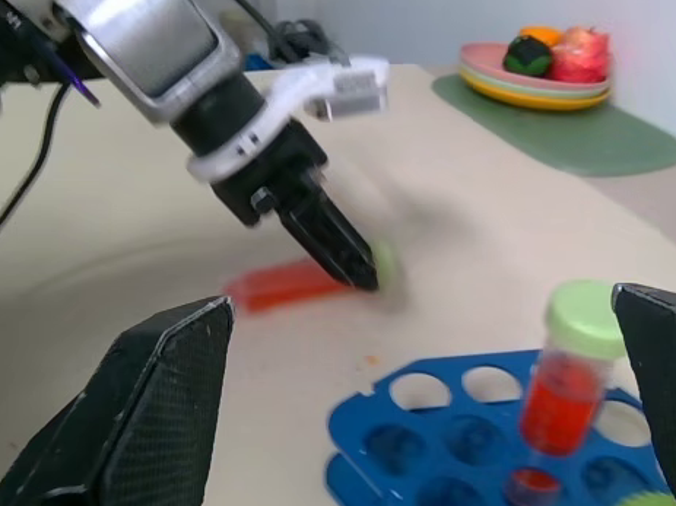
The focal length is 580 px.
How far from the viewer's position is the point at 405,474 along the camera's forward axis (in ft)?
0.748

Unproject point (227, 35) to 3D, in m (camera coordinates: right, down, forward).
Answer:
(-0.053, -0.105, 0.285)

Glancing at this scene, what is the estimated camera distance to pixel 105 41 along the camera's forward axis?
0.854ft

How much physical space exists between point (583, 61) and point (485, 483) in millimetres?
618

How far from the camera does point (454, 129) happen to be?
658mm

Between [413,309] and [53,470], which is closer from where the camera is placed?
[53,470]

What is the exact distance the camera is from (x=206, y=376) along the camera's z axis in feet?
0.282

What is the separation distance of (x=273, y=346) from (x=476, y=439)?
0.479ft

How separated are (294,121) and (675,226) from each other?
36.6cm

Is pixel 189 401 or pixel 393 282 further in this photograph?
pixel 393 282

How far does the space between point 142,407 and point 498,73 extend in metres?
0.695

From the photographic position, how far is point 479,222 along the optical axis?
48.0 cm

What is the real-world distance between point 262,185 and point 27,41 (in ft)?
0.408

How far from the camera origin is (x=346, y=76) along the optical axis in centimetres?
31.8

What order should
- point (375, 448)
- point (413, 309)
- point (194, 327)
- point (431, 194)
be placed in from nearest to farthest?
point (194, 327) < point (375, 448) < point (413, 309) < point (431, 194)

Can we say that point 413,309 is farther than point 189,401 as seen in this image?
Yes

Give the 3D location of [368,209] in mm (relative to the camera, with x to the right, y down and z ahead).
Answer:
(27, -37, 491)

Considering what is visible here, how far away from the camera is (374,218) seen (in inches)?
18.85

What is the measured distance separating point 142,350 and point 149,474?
0.049 ft

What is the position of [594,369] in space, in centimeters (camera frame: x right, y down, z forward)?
(9.5, 4.3, 20.4)

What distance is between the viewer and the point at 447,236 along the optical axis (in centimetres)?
45.9

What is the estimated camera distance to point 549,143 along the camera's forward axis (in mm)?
628

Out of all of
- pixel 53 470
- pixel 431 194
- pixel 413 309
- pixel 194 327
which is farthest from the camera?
pixel 431 194
